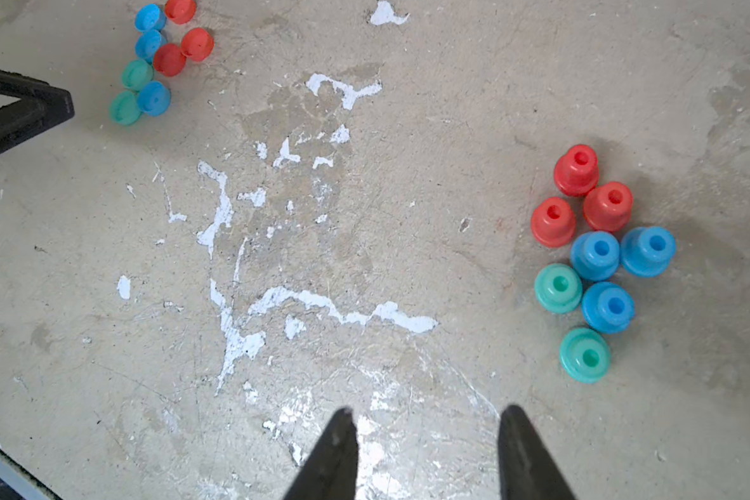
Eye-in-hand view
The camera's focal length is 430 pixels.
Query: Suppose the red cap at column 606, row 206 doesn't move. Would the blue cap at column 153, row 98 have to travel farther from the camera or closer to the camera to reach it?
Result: closer
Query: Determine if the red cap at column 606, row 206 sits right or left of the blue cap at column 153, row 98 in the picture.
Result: right
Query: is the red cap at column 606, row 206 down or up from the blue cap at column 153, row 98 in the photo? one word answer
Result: down
